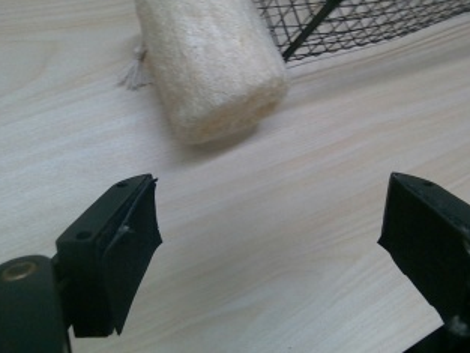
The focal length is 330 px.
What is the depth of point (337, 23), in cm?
23.7
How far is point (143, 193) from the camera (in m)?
0.089
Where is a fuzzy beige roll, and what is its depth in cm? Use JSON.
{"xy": [215, 62], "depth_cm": 14.0}
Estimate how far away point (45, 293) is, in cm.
5.7
